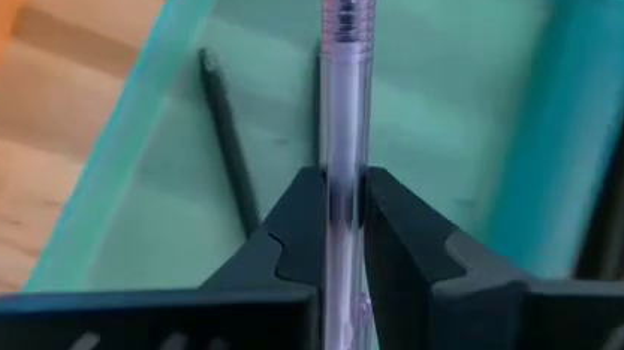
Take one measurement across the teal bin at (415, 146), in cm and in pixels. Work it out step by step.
True size: about 22.9 cm
Edges: (157, 21), (584, 229)
Size in the image = sqrt((584 - 157)^2 + (229 - 21)^2) = 475 px
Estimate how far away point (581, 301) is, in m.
0.037
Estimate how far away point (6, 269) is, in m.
0.218
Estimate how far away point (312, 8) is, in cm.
25.1
